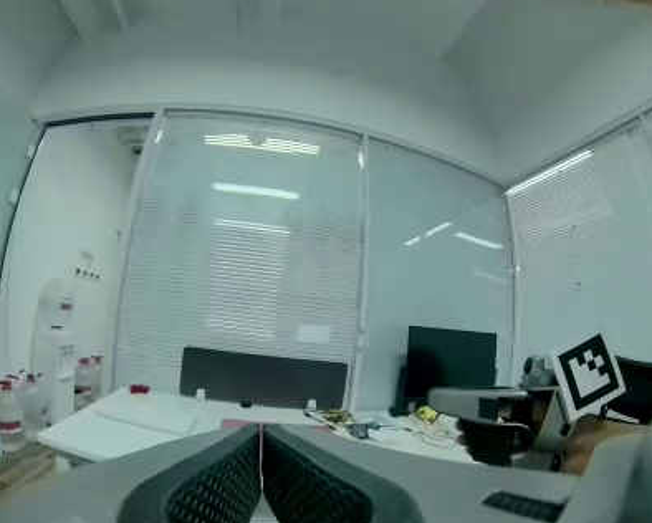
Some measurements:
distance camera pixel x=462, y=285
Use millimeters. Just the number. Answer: 1573
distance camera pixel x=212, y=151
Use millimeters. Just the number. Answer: 1258
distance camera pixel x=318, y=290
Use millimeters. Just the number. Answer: 1258
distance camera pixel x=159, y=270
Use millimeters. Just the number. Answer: 1021
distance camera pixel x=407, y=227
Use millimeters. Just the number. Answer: 1521
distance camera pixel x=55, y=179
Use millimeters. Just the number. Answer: 1285
